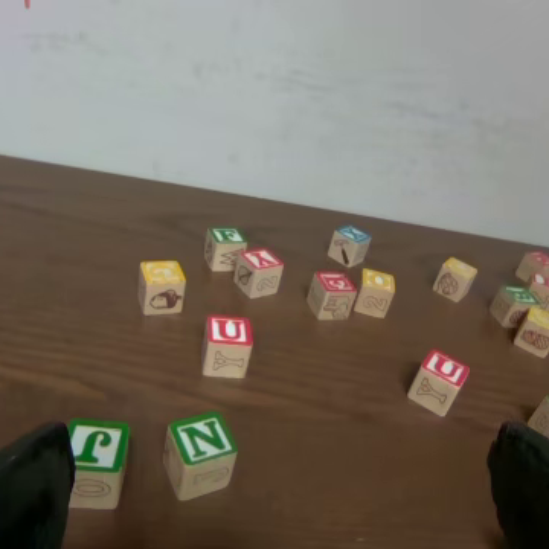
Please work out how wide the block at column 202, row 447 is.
1.6 inches
